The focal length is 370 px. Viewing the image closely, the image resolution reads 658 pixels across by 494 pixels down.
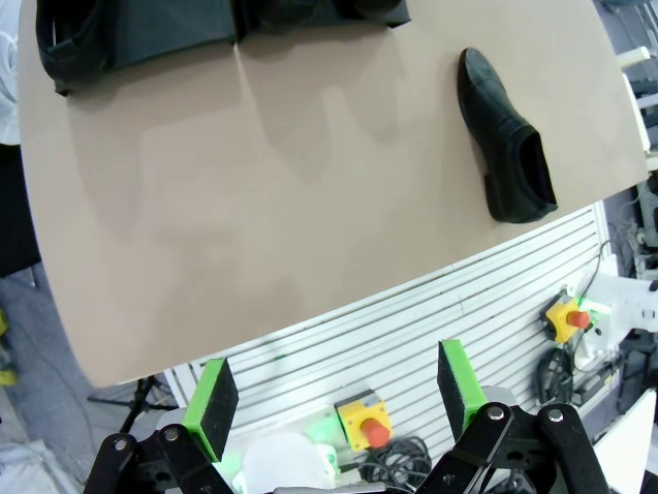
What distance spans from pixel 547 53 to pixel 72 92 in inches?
31.24

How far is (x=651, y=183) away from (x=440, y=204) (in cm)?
232.9

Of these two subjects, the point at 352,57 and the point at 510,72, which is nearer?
the point at 352,57

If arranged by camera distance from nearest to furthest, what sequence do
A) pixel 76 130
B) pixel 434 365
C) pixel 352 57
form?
1. pixel 76 130
2. pixel 352 57
3. pixel 434 365

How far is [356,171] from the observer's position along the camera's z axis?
0.468 meters

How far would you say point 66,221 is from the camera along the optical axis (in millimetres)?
371

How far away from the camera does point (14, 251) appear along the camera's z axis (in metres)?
0.723

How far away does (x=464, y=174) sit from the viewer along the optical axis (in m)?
0.513

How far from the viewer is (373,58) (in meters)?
0.472

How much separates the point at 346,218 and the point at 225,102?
0.207 metres

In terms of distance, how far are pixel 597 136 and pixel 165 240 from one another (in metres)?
0.802

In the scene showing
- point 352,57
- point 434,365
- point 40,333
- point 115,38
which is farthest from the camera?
point 40,333

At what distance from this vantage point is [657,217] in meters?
1.768

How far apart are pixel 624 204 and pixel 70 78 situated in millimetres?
2670

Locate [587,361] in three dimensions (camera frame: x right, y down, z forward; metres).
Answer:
(0.653, 0.286, 0.760)

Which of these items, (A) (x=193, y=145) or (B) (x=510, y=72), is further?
(B) (x=510, y=72)

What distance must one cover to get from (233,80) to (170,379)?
0.452 meters

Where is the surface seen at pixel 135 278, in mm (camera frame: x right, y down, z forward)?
(-225, 36, 397)

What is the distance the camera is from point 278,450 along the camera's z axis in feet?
1.733

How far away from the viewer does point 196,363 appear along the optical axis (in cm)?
54.8

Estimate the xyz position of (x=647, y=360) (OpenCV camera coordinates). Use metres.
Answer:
(2.384, 0.835, 1.984)

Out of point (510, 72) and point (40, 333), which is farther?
point (40, 333)

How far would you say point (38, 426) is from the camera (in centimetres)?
105.0
